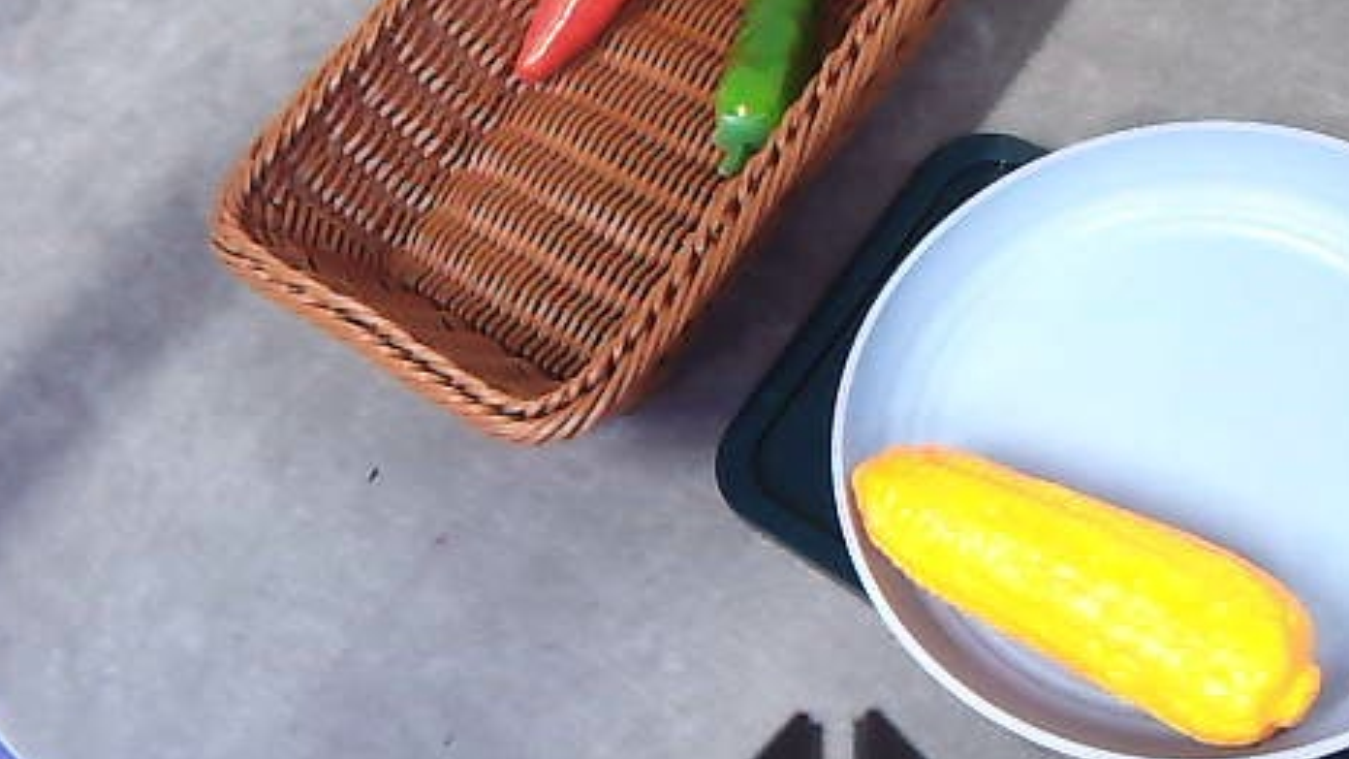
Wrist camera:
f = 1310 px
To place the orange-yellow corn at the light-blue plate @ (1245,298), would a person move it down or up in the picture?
Up
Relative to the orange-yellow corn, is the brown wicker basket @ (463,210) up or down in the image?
Up
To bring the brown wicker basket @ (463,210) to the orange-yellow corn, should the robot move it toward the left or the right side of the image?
Right
